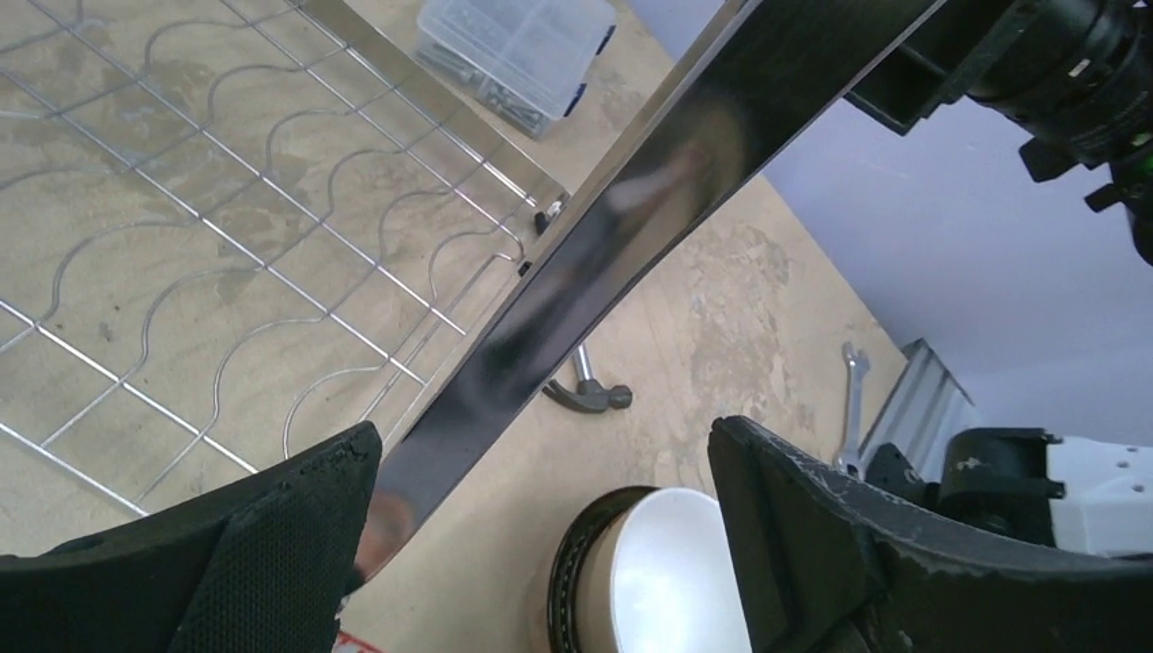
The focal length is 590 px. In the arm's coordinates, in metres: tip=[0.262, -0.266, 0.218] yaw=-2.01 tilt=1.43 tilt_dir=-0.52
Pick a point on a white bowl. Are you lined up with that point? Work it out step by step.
White bowl: pixel (658, 599)
Where the gripper would land, going straight down: (372, 570)
Error right in the picture ~ 0.153 m
Error up in the picture ~ -0.006 m
Picture right, in the arm's axes = (cos(yaw), sin(yaw)) = (cos(-2.01), sin(-2.01)) = (-0.425, -0.905)
Picture up, in the arm's axes = (-sin(yaw), cos(yaw)) = (0.905, -0.425)
Move = error right * picture right + error up * picture up = 0.153 * (-0.425, -0.905) + (-0.006) * (0.905, -0.425) = (-0.070, -0.136) m
New position = tip + move = (0.262, -0.266) + (-0.070, -0.136) = (0.192, -0.402) m
Distance to move = sqrt((-0.070)**2 + (-0.136)**2) = 0.153 m
Lined up (within 0.02 m)? 0.153 >= 0.02, so no
